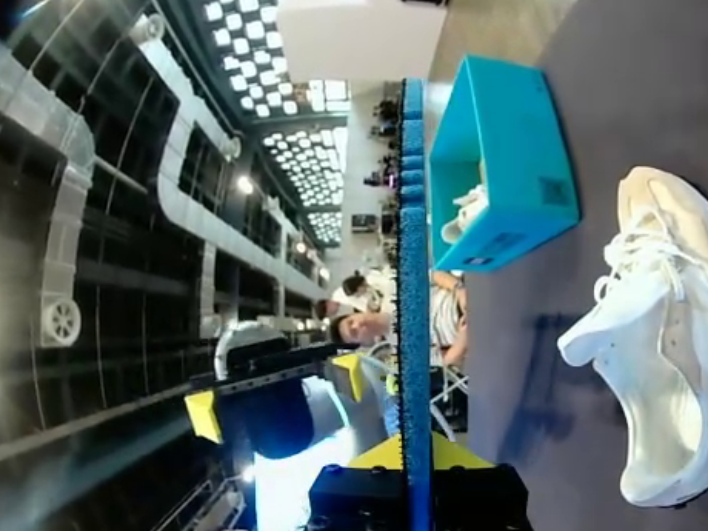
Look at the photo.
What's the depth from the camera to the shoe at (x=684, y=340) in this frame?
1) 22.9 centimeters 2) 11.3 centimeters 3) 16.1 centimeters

2

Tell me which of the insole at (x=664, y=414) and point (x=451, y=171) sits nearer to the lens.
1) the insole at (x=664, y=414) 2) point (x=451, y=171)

1

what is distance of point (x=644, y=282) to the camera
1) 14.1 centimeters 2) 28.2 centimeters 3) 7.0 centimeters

1

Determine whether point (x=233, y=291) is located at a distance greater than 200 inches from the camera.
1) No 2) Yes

2

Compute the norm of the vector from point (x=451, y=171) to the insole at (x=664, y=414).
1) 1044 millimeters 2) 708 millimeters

2

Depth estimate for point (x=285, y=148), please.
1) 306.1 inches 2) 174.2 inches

1

